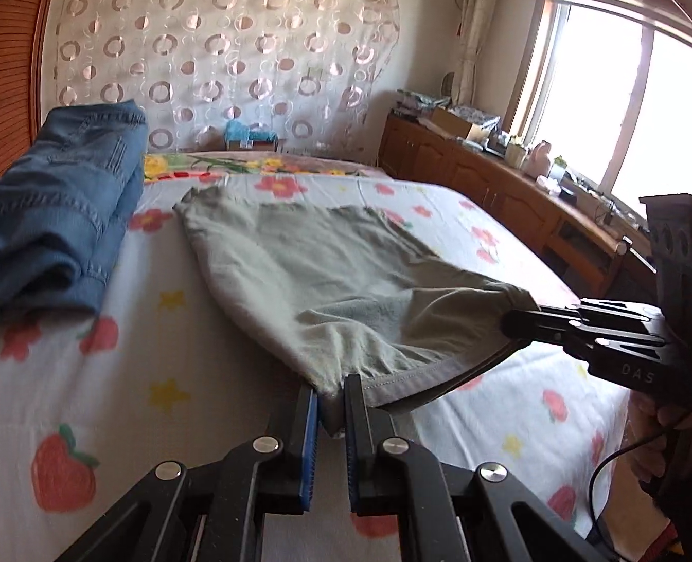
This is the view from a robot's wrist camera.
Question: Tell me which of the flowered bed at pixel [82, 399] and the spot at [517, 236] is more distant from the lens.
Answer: The spot at [517, 236]

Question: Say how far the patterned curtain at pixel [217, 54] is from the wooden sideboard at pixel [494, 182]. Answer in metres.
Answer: Approx. 1.481 metres

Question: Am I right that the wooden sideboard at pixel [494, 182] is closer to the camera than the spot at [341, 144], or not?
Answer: Yes

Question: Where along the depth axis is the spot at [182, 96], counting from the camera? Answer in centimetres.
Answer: Approx. 129.1 centimetres

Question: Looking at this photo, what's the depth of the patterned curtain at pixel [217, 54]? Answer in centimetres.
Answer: Approx. 122.8 centimetres

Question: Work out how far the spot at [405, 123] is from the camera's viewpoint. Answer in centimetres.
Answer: Approx. 169.9 centimetres

